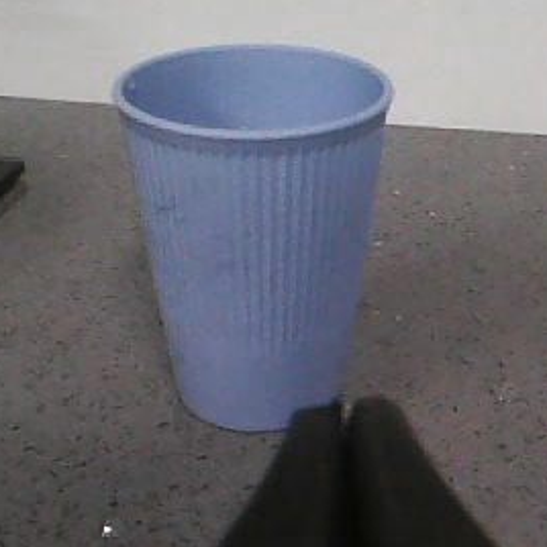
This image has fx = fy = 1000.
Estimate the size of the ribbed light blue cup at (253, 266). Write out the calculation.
True size ≈ 12.3 cm
Edge pixels: (253, 45), (253, 429)
Size in pixels = 429 - 45 = 384 px
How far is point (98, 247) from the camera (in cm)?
42.7
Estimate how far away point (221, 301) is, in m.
0.285
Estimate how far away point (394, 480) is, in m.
0.093
